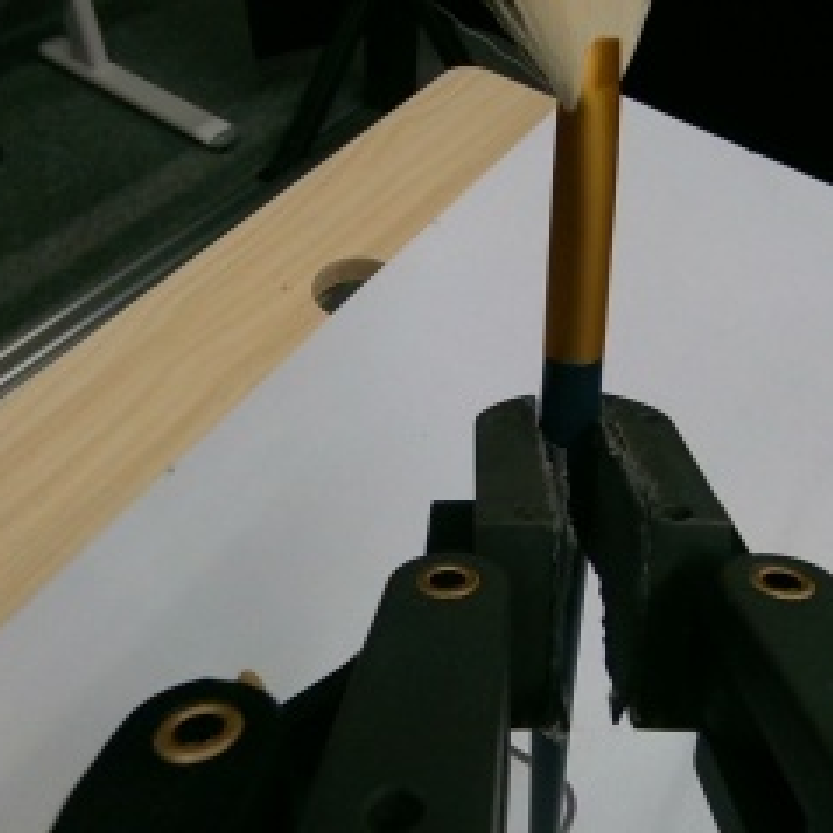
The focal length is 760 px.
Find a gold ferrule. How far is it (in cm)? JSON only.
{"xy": [586, 162], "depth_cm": 8.7}
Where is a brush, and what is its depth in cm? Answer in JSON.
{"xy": [575, 29], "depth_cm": 8.3}
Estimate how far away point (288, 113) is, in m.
1.574
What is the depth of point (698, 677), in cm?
8.0
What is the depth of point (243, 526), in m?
0.301
